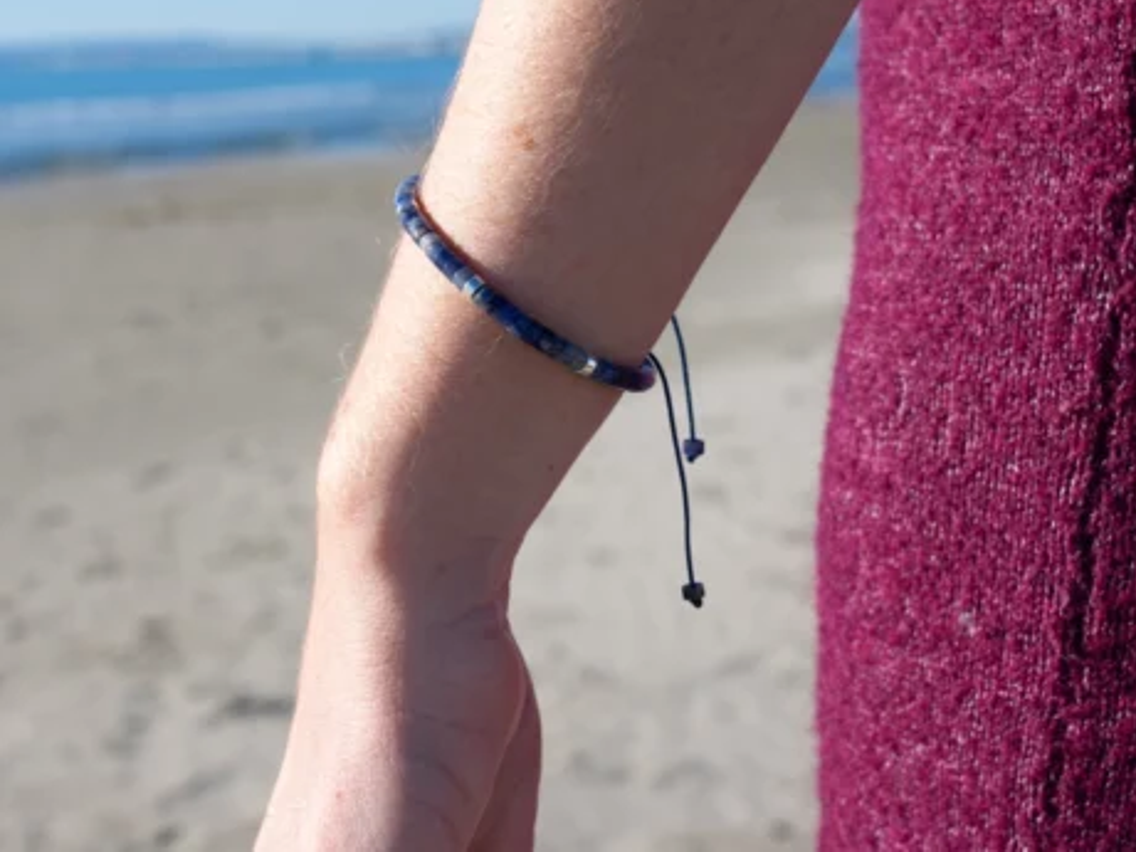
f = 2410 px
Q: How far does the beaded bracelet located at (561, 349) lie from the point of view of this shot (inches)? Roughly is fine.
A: Roughly 21 in
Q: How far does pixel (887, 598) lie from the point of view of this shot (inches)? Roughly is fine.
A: Roughly 23 in
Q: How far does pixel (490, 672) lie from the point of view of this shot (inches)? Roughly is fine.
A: Roughly 22 in
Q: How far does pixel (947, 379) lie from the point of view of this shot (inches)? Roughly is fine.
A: Roughly 23 in
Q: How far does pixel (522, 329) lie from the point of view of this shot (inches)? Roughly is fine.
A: Roughly 21 in
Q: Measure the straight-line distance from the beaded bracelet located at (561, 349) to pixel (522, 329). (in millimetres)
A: Roughly 10 mm
